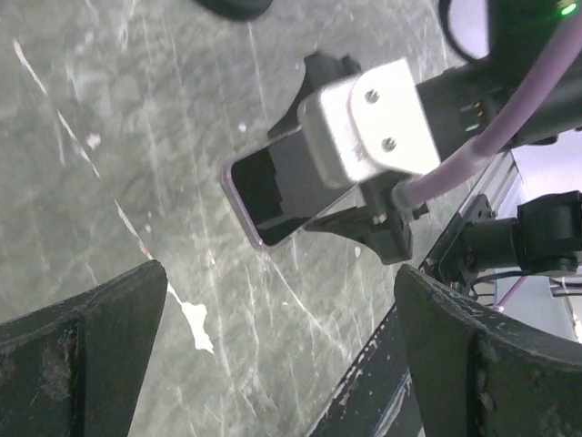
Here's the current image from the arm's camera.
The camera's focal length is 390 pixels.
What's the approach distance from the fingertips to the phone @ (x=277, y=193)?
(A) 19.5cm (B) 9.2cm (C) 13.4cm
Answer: C
